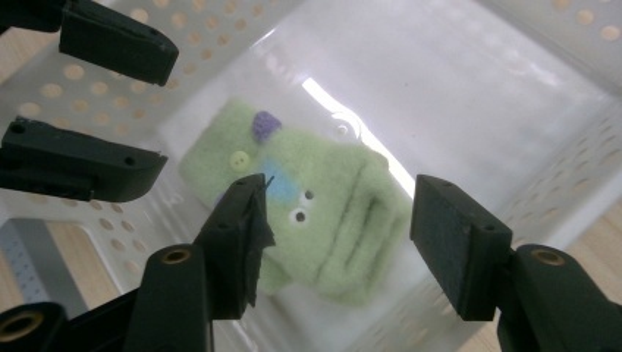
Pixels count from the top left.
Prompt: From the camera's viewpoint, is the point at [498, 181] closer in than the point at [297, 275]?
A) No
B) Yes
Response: A) No

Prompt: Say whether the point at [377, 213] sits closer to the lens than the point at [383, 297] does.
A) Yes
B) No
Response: A) Yes

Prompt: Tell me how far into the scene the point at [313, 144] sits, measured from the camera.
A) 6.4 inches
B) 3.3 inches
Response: A) 6.4 inches

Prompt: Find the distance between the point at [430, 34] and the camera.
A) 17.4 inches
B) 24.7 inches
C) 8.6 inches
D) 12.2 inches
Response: C) 8.6 inches

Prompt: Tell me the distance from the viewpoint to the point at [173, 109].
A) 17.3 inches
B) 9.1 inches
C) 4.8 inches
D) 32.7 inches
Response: B) 9.1 inches

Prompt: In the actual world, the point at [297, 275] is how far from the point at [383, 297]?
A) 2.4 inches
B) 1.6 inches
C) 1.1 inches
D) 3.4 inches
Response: A) 2.4 inches

